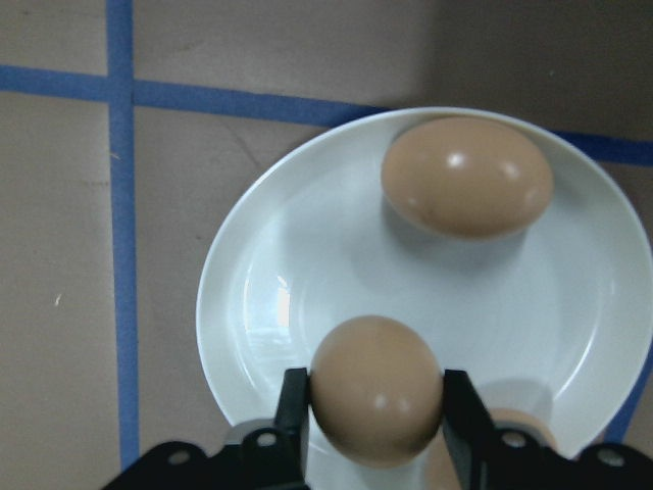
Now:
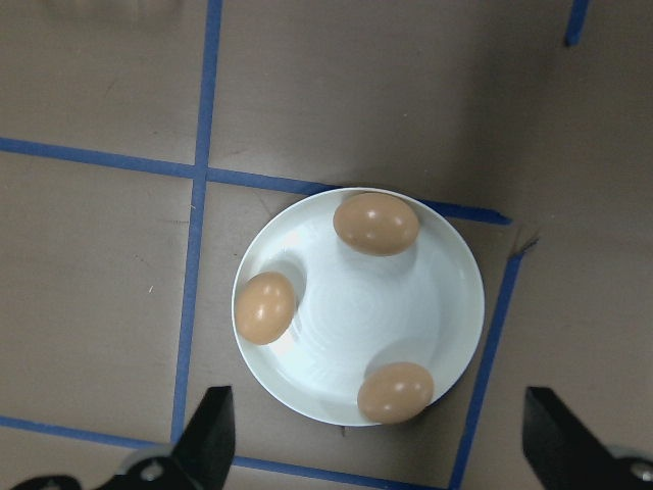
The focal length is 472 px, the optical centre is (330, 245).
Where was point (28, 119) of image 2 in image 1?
out of view
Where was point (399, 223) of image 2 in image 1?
[514, 175]
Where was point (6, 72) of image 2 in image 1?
out of view
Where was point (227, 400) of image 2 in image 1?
on the gripper
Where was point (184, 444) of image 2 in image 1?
on the gripper
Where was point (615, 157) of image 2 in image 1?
out of view
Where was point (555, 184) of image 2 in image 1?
out of view
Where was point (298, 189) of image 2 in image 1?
[308, 116]
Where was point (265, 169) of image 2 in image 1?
[244, 79]
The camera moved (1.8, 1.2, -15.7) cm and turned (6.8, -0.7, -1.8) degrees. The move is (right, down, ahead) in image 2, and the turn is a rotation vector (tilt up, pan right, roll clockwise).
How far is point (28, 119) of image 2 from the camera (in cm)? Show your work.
Same point in image 1: out of view, so can't triangulate
Depth by eye ≈ 34.2 cm
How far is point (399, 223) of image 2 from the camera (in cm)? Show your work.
Same point in image 1: (514, 175)
Lens distortion: small
With the camera's turn undone = (514, 175) rotated by (-6.8, 0.7, 1.8) degrees = (520, 237)
Parallax in x = 520 − 399 = 121 px
Pixels from centre = 520 − 330 = 190 px
Depth = (focal length × move right − pixels from centre × move ahead) ÷ parallax = (472 × 1.8 − 190 × (-15.7)) ÷ 121 = (849.6 − (-2983)) ÷ 121 = 3832.6 ÷ 121 = 31.7 cm
